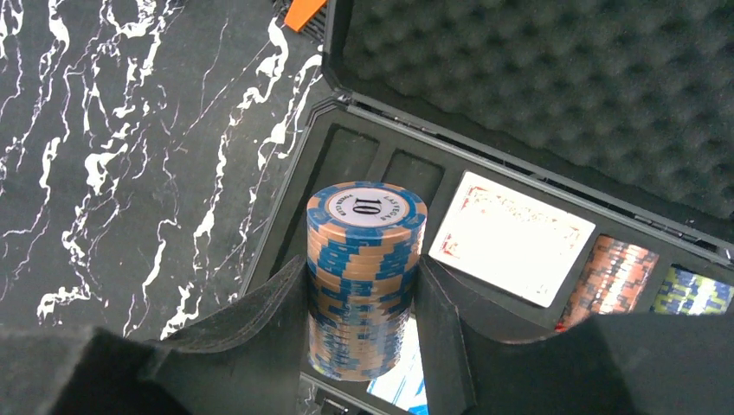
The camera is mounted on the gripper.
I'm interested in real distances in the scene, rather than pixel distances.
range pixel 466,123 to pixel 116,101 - 32.7 cm
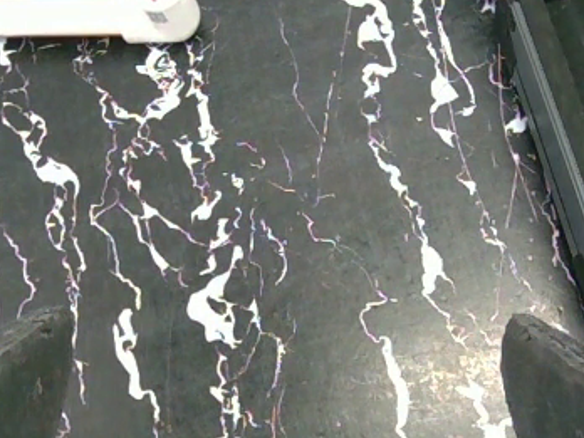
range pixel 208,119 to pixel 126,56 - 7.7 cm
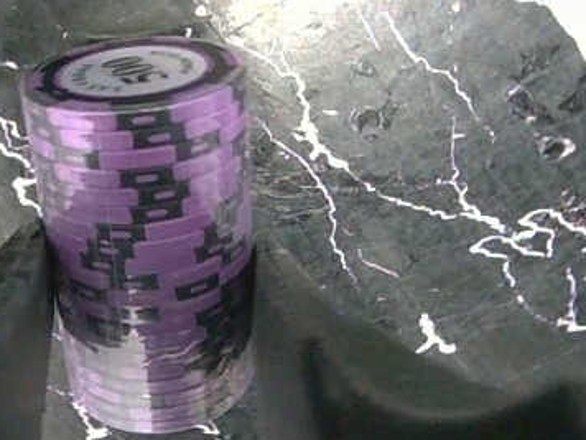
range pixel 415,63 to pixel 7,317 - 10.1 cm
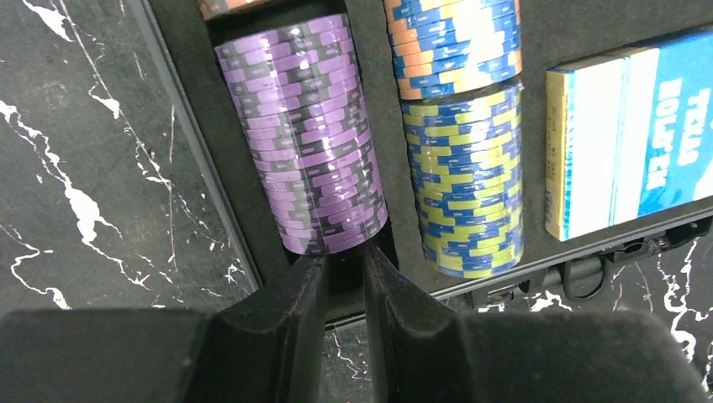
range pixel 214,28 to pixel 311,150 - 4.4 cm
